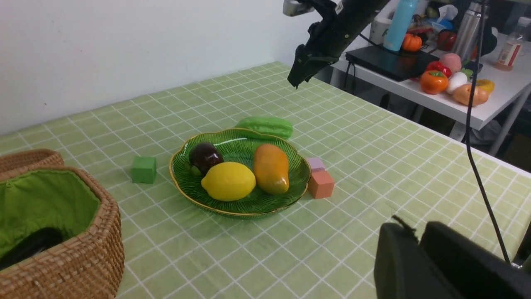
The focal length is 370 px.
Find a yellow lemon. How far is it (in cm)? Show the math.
Pixel: (229, 180)
Edge pixels: (213, 198), (245, 165)
Span in the image = √((245 - 213)² + (198 - 165)²) = 46 px
True span ≈ 7.2 cm
Distance = focal length · true span / span in the image = 370 · 7.2 / 46 = 57.9 cm
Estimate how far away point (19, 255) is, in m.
0.44
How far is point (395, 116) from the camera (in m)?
0.96
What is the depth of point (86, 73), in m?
0.76
